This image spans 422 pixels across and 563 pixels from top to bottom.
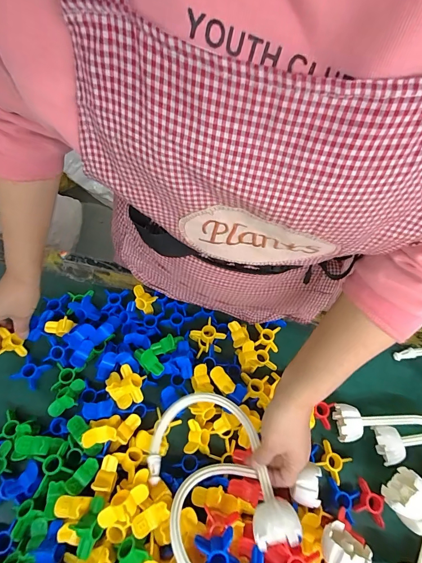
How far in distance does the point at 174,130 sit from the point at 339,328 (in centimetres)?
24.2

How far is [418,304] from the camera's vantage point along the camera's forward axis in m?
0.268

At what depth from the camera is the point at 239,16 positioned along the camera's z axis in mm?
148

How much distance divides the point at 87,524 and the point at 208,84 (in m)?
0.420

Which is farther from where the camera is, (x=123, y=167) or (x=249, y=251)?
(x=249, y=251)

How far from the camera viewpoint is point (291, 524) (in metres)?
0.315

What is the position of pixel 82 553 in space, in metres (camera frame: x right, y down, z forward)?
(-0.135, 0.286, 0.330)

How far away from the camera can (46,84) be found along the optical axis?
192 millimetres

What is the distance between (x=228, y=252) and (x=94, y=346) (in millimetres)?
289

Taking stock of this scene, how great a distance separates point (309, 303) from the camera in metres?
0.426

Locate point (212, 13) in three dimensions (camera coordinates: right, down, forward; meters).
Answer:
(0.001, -0.124, 0.145)

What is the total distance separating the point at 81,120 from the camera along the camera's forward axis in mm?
204

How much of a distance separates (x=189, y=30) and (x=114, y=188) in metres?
0.121

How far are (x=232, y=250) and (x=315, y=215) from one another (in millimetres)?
104

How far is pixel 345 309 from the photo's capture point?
0.322 m

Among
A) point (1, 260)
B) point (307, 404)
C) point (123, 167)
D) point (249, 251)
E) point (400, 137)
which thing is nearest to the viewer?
point (400, 137)

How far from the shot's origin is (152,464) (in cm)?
39.1

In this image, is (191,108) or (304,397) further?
(304,397)

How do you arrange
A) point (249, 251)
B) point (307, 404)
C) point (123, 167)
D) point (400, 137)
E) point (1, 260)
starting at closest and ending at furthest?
1. point (400, 137)
2. point (123, 167)
3. point (249, 251)
4. point (307, 404)
5. point (1, 260)

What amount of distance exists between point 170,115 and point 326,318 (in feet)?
0.852

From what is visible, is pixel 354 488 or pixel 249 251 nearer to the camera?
pixel 249 251

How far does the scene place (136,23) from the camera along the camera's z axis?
14.9 centimetres

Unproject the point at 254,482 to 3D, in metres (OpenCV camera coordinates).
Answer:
(0.054, 0.250, 0.391)
